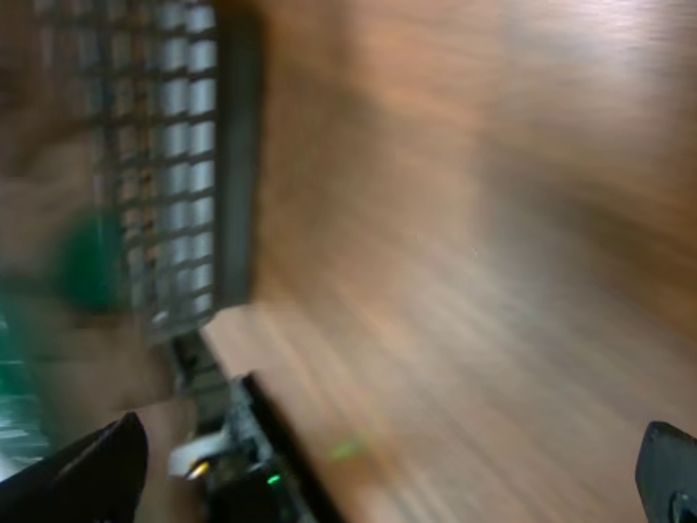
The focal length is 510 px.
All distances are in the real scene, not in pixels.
(1) distance the spot at pixel (x=495, y=95) and the spot at pixel (x=386, y=19)
Reply in plain English.
Solution: About 10.2 cm, straight-line.
(2) The spot at pixel (x=386, y=372) and the spot at pixel (x=386, y=19): which of them is farther from the lens? Reply in plain English.
Solution: The spot at pixel (x=386, y=372) is further away.
(3) Need depth of the spot at pixel (x=375, y=321) from the camera. Reply in plain English.
Solution: Its depth is about 36.4 cm.
(4) Tell me the distance from the camera to the spot at pixel (x=277, y=299). Reply in plain English.
Solution: Roughly 51.0 cm.
(5) Tell me the distance between the spot at pixel (x=256, y=346) and the spot at pixel (x=386, y=372). Reply in plain English.
Solution: It's about 25.2 cm.
